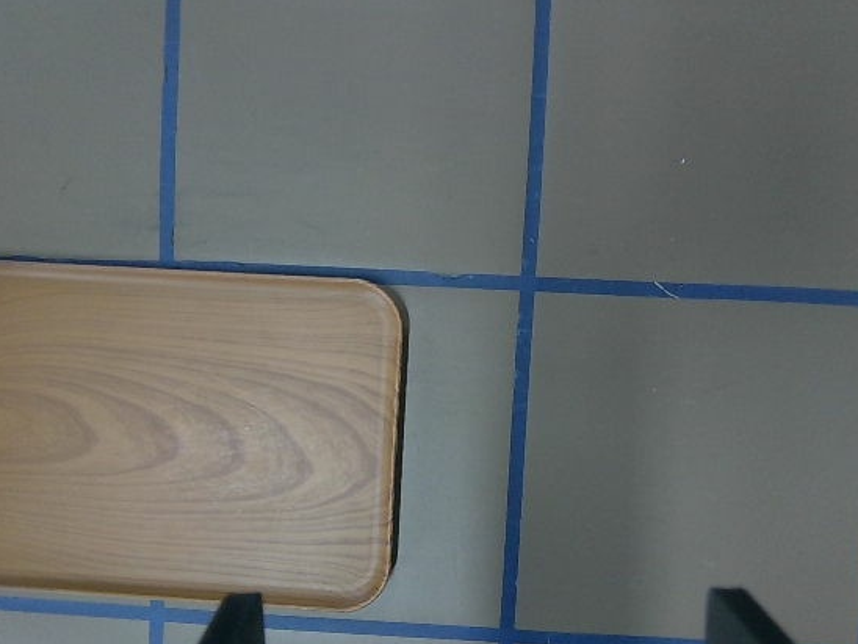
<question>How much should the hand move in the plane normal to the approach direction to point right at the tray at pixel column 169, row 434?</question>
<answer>19.0 cm left; 4.0 cm down</answer>
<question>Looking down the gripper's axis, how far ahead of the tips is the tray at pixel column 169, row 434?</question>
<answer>33.5 cm</answer>
